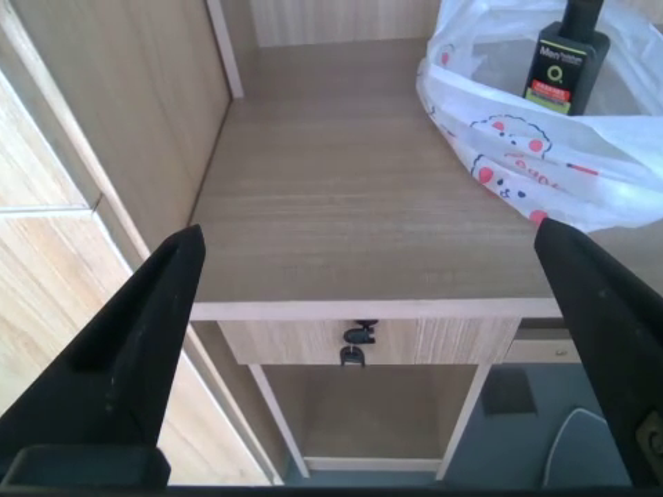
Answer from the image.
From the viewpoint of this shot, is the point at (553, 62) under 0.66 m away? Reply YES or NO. YES
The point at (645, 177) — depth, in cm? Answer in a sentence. The camera sees the point at (645, 177) at a depth of 35.6 cm.
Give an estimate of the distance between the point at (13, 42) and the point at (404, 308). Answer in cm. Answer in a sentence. From the point at (13, 42) to the point at (404, 308) it is 31.8 cm.
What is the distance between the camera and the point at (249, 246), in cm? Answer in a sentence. Seen from the camera, the point at (249, 246) lies at a depth of 42.8 cm.
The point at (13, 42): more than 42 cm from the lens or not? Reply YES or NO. NO
